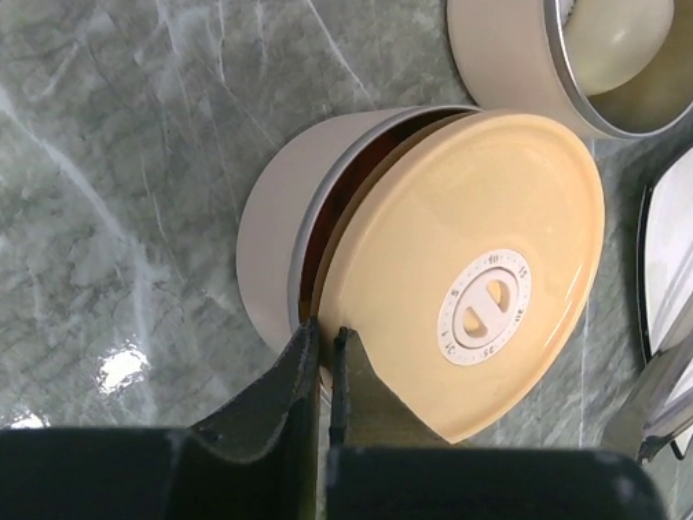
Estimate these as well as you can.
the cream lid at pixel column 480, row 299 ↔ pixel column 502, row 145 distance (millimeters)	51
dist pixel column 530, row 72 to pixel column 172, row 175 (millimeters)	140
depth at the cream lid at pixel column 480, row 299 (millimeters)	176
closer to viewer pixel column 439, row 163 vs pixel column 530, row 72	pixel column 439, row 163
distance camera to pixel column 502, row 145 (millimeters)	152
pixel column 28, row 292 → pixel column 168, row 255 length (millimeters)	47
